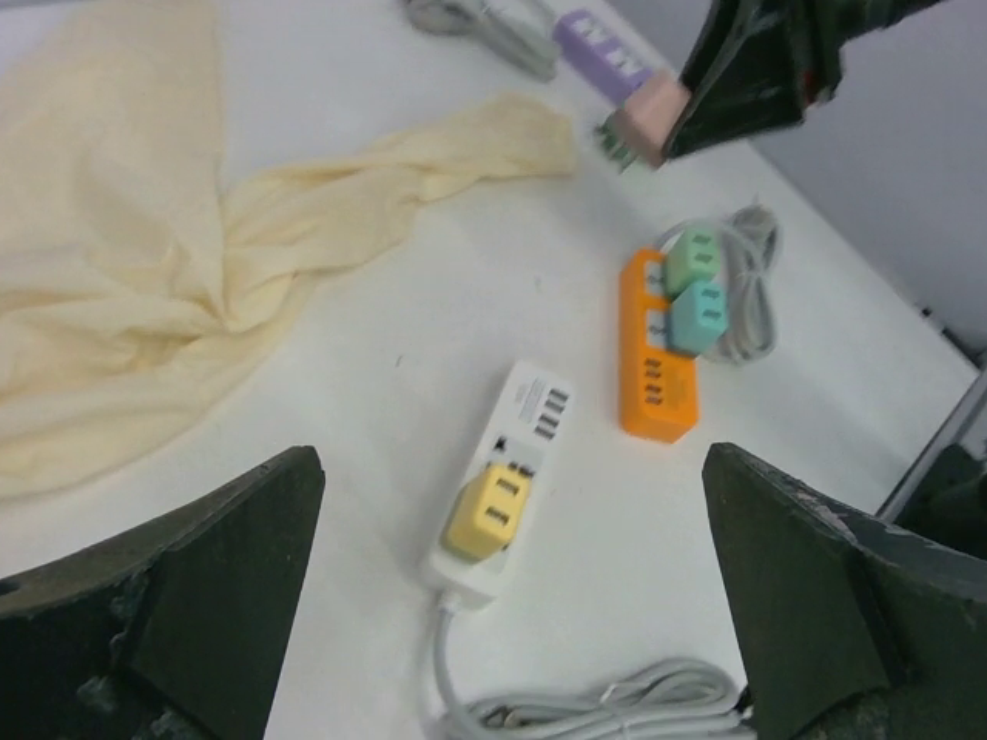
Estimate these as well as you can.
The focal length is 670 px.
**Question:** If the yellow plug is pushed straight away from the orange power strip at (657, 373), which way does the yellow plug slide in the image, right or left?
**Answer:** Left.

**Question:** Where should a robot be, right or left of the orange power strip at (657, 373), to pull it away from the side edge of the picture it's nearest?
**Answer:** Left.

